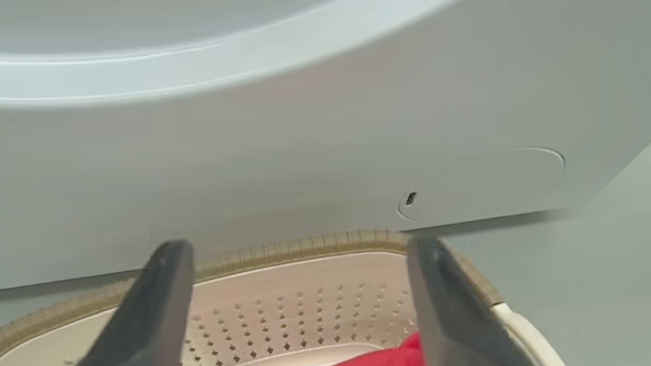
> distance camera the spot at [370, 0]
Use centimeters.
About 20.5 centimeters.
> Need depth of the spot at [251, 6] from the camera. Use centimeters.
About 20.3 centimeters.
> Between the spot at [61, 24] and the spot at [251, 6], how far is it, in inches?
About 2.8 inches.
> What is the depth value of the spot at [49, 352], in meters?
About 0.255 meters.
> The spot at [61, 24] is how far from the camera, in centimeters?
About 19.3 centimeters.
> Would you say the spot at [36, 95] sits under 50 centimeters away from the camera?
Yep.
